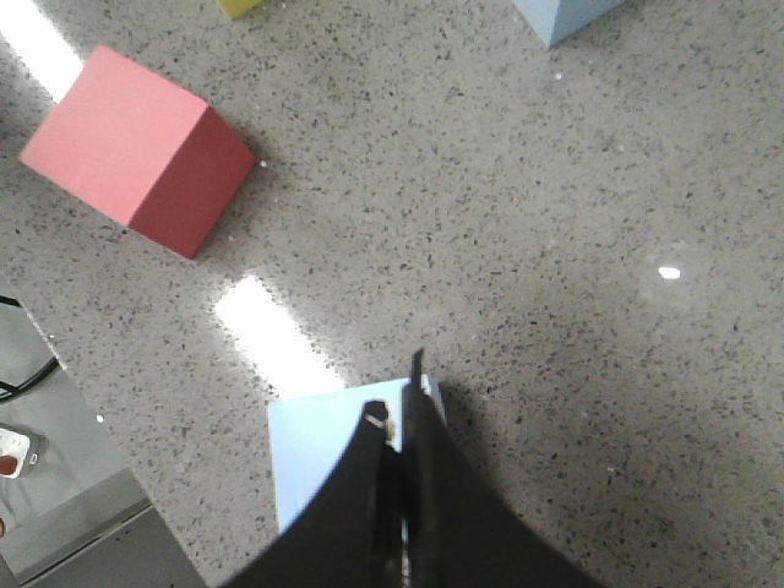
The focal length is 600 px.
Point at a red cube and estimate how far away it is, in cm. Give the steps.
Location: (131, 143)
Edge pixels: (104, 212), (182, 88)
Size in the image = sqrt((182 - 104)^2 + (212 - 88)^2) = 146 px
Actual size: about 5.9 cm
Depth = focal length * actual size / size in the image = 600 * 5.9 / 146 = 24.2 cm
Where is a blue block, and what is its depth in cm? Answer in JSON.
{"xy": [554, 18], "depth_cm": 28.0}
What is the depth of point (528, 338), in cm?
27.0
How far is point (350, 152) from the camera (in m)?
0.30
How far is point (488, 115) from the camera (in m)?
0.29
